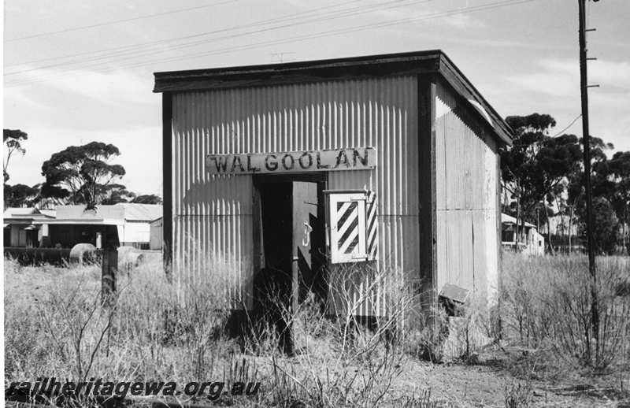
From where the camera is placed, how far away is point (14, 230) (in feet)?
158

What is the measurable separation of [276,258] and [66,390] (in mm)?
5162

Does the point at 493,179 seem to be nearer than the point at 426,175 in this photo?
No

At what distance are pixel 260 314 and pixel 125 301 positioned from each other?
217cm

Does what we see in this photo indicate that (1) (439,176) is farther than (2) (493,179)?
No

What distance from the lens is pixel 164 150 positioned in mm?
12312

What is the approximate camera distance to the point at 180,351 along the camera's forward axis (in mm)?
7871

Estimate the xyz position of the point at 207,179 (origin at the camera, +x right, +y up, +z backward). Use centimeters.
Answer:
(-197, 45, -1202)

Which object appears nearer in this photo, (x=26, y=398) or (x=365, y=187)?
(x=26, y=398)

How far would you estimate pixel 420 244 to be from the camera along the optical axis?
10.4 metres

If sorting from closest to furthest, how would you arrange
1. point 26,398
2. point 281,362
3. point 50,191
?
point 26,398 → point 281,362 → point 50,191

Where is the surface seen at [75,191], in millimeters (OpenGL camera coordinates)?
(-25014, 1360, -68750)

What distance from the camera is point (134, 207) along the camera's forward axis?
54531mm

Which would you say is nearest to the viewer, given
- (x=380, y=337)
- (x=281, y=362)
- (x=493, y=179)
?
(x=281, y=362)

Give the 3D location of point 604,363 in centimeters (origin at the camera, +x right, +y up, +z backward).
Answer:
(409, -225, -928)

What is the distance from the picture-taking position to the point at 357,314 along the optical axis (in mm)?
10711

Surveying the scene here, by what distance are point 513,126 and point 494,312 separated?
125 feet

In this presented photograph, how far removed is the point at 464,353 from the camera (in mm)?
10570

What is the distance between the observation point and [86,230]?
1689 inches

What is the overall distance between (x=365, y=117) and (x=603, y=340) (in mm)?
4962

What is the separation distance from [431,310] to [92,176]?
6385cm

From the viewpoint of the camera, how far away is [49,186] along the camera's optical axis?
67.9 metres

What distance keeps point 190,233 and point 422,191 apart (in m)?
4.42
